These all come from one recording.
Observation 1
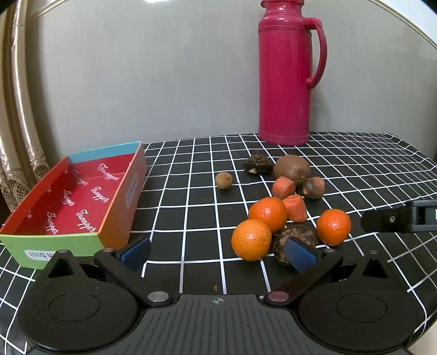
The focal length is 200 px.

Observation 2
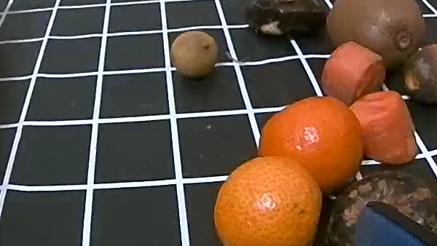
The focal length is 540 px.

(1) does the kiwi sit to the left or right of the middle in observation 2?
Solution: right
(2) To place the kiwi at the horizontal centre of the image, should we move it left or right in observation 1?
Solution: left
